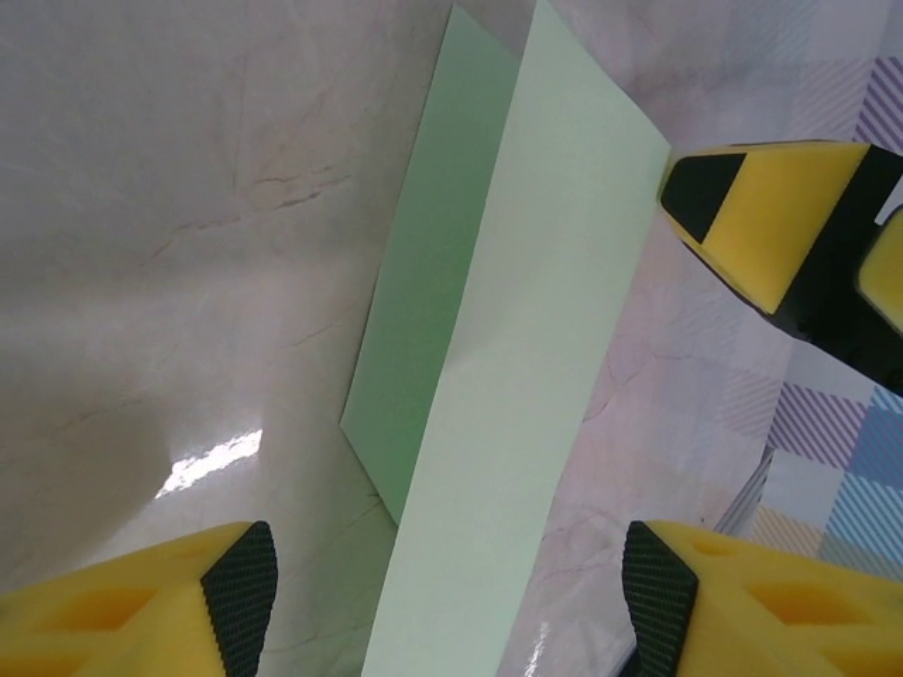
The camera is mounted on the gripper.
- I need the distance from the fingertips to the thin pale green paper sheet at pixel 418,292. Measure in m.
- About 0.052 metres.
